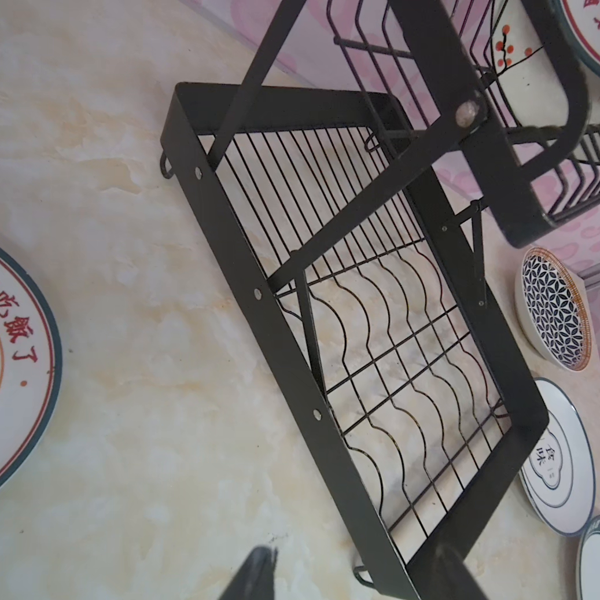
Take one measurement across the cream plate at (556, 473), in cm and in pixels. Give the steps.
Real span ≈ 19.4 cm
Edges: (557, 386), (557, 532)
Apparent span = 532 - 386 = 146 px
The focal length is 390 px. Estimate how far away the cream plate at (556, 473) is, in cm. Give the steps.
Distance from the camera = focal length · real span / apparent span = 390 · 19.4 / 146 = 51.8 cm
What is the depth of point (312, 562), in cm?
31.6
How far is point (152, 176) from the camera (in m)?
0.326
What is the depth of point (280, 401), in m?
0.338
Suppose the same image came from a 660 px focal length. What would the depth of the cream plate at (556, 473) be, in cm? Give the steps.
Distance from the camera = focal length · real span / apparent span = 660 · 19.4 / 146 = 87.7 cm
